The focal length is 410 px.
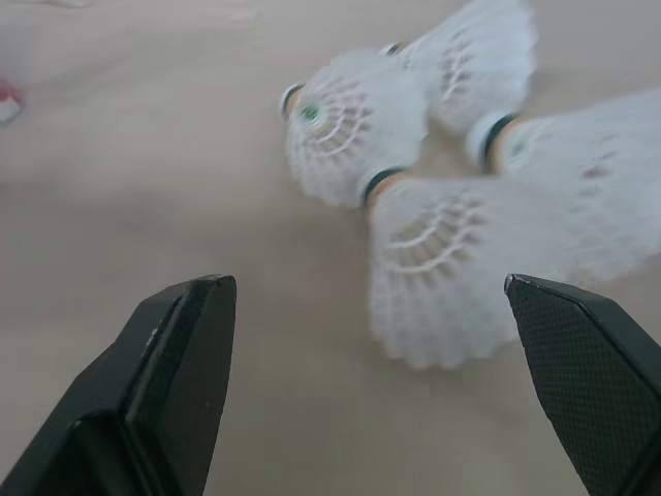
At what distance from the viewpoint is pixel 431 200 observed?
142mm

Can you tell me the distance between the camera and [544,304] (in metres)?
0.084

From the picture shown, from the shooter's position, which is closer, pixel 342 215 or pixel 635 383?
pixel 635 383

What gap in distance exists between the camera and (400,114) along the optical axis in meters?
0.187

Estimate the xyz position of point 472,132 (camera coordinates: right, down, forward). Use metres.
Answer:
(0.068, -0.057, 0.195)

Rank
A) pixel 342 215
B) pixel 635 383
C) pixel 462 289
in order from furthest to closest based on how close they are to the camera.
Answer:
1. pixel 342 215
2. pixel 462 289
3. pixel 635 383

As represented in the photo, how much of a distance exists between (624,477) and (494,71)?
18.9cm

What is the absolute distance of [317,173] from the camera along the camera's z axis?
192mm

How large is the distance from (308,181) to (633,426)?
0.159 m

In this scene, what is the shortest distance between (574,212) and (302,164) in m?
0.117

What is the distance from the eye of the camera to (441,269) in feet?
0.424

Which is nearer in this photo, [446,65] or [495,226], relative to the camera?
[495,226]

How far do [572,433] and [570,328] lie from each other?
0.064 ft

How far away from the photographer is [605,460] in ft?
0.217

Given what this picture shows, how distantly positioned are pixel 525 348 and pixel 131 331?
83mm

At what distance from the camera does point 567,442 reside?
76 millimetres

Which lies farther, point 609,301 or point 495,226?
point 495,226

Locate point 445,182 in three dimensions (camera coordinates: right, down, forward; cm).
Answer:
(4.1, -2.5, 14.5)

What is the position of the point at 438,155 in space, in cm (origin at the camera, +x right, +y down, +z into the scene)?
(5.4, -4.8, 20.3)

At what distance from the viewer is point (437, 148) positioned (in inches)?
8.10

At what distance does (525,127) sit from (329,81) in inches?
3.62

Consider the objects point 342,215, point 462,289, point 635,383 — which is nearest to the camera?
point 635,383

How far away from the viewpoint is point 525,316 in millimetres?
93
